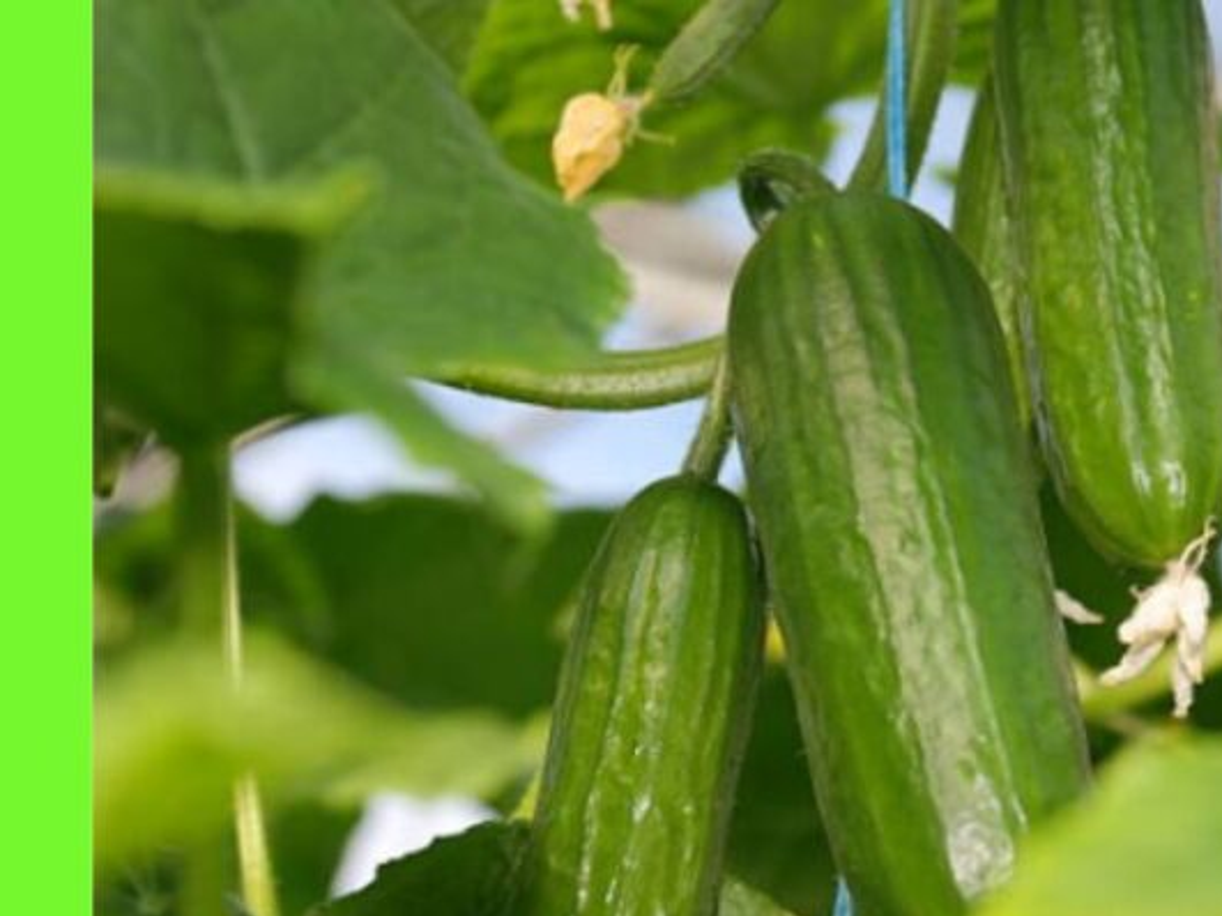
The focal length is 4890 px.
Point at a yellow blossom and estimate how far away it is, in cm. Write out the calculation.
Position in the image: (594, 132)
Edges: (564, 199), (636, 49)
Size in the image = sqrt((636 - 564)**2 + (199 - 49)**2) = 166 px
True size ~ 2.3 cm
Distance from the camera = focal length * true size / size in the image = 4890 * 2.3 / 166 = 67.8 cm
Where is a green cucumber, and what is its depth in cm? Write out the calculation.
Position in the image: (993, 231)
Edges: (983, 84), (1020, 420)
Size in the image = sqrt((1020 - 983)**2 + (420 - 84)**2) = 338 px
True size ~ 4.8 cm
Distance from the camera = focal length * true size / size in the image = 4890 * 4.8 / 338 = 69.4 cm
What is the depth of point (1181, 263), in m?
0.634
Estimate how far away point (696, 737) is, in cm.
62.7
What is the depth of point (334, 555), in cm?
108.0
